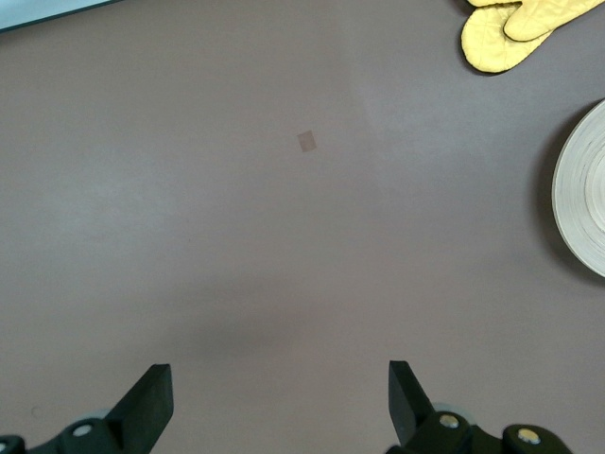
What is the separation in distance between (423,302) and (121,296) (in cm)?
50.7

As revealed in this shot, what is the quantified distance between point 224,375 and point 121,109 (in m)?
0.476

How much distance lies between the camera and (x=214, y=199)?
59.9 centimetres

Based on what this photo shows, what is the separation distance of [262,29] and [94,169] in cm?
35.8

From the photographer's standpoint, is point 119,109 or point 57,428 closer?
point 119,109

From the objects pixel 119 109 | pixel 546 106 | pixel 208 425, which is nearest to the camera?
pixel 546 106

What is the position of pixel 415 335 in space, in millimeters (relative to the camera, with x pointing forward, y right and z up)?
(597, 180, -170)

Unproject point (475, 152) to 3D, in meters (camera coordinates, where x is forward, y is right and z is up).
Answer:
(0.565, 0.263, 0.122)

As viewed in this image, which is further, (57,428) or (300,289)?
(57,428)

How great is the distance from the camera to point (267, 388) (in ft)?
2.043

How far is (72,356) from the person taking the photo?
642 mm

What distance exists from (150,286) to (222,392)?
8.66 inches

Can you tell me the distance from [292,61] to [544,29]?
0.366 meters

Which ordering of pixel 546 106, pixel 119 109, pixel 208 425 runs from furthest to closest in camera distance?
pixel 208 425, pixel 119 109, pixel 546 106

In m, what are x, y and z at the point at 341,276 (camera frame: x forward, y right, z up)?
(0.595, 0.059, -0.074)

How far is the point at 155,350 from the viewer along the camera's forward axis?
0.630 m

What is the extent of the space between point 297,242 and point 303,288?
7.7cm

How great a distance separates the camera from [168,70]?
585 mm

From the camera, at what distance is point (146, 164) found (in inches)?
23.66

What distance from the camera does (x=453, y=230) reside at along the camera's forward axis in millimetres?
578

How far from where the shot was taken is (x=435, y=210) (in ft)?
1.893

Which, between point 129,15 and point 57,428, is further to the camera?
point 57,428

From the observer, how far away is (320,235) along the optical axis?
591 millimetres
